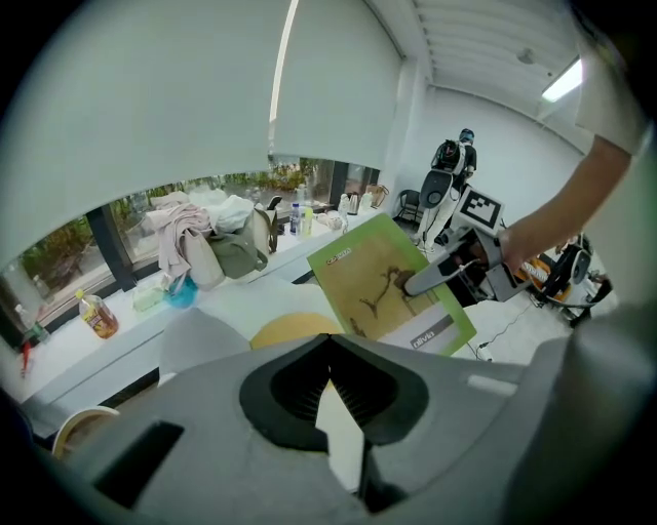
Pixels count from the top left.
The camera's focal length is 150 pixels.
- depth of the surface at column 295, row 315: 68.8 cm
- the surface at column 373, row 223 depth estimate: 24.5 cm
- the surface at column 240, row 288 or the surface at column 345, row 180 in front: the surface at column 240, row 288
